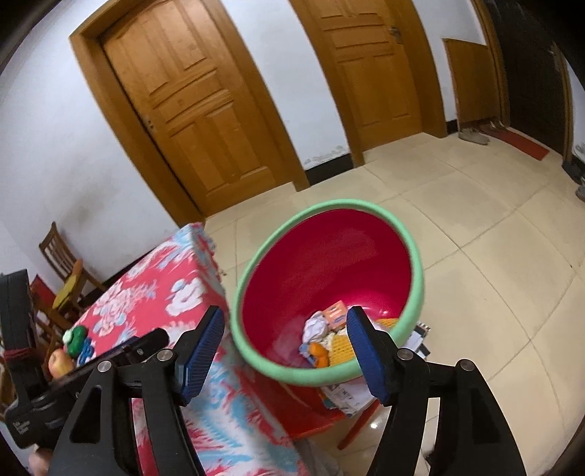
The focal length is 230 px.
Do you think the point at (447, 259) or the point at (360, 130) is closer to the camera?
The point at (447, 259).
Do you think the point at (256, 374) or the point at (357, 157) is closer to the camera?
The point at (256, 374).
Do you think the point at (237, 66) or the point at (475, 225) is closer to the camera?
The point at (475, 225).
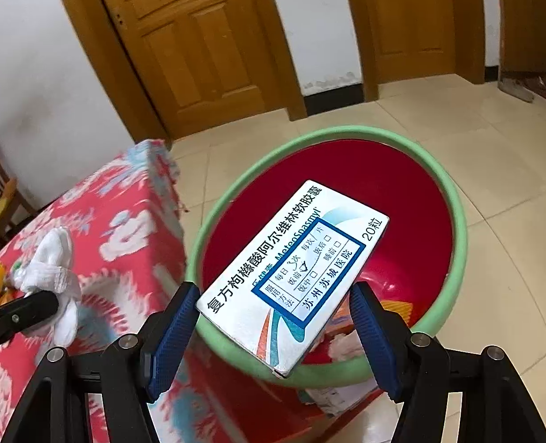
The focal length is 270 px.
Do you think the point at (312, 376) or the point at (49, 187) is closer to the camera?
The point at (312, 376).
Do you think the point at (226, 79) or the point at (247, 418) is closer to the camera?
The point at (247, 418).
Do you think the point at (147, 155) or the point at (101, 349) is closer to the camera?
The point at (101, 349).
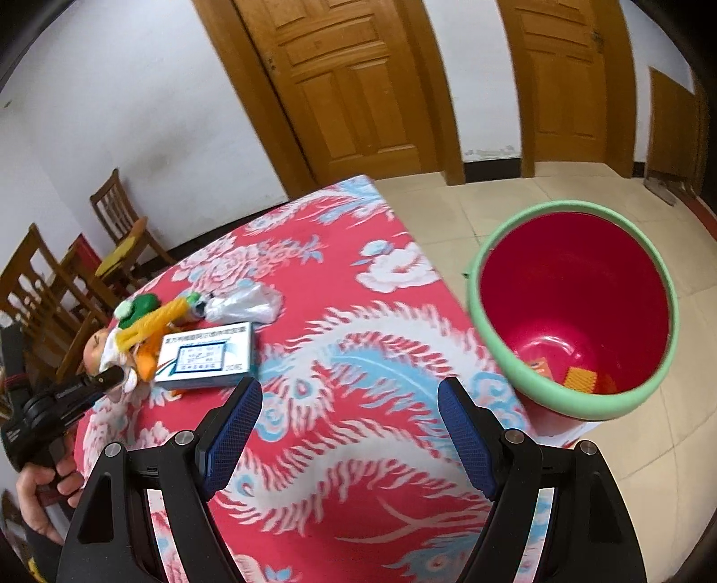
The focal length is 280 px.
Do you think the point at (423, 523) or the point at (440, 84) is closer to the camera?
The point at (423, 523).
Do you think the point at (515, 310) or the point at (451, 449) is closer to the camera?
The point at (451, 449).
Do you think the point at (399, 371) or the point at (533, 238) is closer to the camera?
The point at (399, 371).
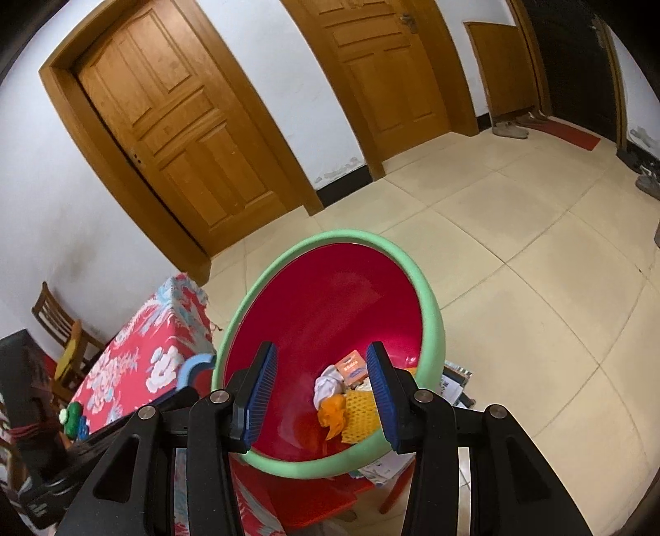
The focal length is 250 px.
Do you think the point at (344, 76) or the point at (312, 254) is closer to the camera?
The point at (312, 254).
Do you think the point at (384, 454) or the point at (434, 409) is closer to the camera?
The point at (434, 409).
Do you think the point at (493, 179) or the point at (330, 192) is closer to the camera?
The point at (493, 179).
